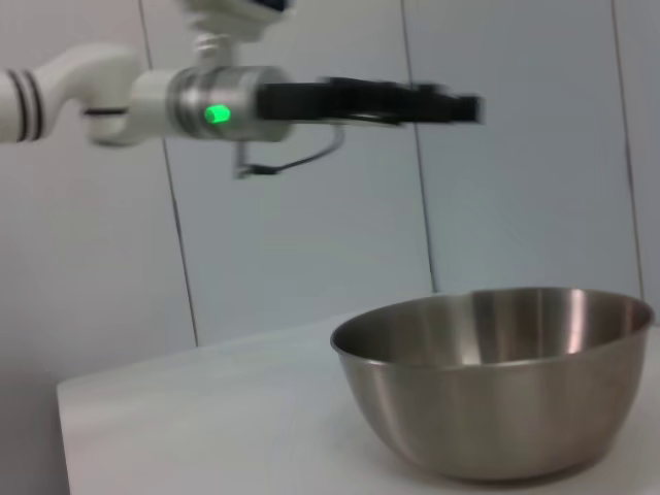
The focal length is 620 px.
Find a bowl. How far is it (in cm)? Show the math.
Position in the image: (495, 383)
Endpoints: (354, 394), (640, 376)
Size in pixels = sqrt((640 - 354)^2 + (394 - 376)^2) = 287 px
Actual size: about 17.7 cm
Distance from the camera = focal length * actual size / size in pixels = 620 * 17.7 / 287 = 38.2 cm
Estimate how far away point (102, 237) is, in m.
0.80
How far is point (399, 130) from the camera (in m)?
0.97
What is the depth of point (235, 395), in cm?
63.7
